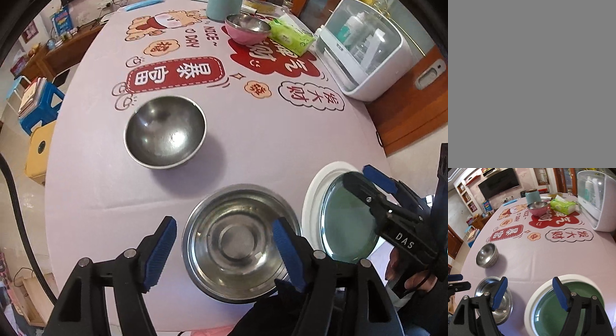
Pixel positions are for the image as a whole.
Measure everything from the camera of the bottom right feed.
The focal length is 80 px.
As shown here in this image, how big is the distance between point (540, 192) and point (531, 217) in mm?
1445

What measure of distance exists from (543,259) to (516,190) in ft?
7.126

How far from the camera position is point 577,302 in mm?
56

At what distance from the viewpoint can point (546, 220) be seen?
0.387 meters

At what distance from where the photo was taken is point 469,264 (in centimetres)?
34.8

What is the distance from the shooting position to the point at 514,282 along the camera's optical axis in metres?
0.236

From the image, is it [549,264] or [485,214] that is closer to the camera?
[549,264]

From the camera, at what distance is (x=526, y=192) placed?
1.459 feet

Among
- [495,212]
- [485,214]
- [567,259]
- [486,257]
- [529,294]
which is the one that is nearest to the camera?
[529,294]

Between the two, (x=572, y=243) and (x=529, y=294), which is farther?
(x=572, y=243)

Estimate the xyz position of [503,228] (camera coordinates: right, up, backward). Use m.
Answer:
(-0.169, 0.143, -0.443)

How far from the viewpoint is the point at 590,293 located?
0.421ft

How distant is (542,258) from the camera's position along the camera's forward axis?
266 mm

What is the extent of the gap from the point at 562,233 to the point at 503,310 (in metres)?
0.362

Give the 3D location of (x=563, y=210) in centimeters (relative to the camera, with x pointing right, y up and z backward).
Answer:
(17.8, 23.5, -37.6)

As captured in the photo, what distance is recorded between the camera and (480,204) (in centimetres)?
177.6

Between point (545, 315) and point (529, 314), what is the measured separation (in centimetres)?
4.4
